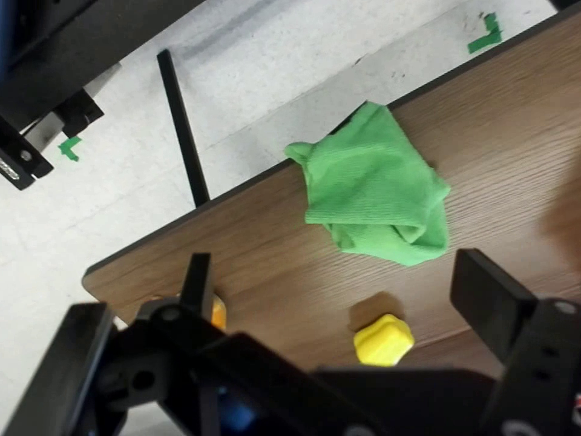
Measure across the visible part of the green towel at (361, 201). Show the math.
True size ≈ 9.2 cm
Edge pixels: (322, 223), (428, 165)
Size in pixels = √((428 - 322)² + (223 - 165)²) = 121 px
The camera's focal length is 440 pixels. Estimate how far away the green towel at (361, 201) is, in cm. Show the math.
Depth = focal length × true size / size in pixels = 440 × 9.2 / 121 = 33.5 cm
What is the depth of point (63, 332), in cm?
10.4
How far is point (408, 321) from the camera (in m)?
0.502
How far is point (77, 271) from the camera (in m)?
1.478
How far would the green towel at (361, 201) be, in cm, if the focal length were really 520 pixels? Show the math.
Depth = focal length × true size / size in pixels = 520 × 9.2 / 121 = 39.5 cm
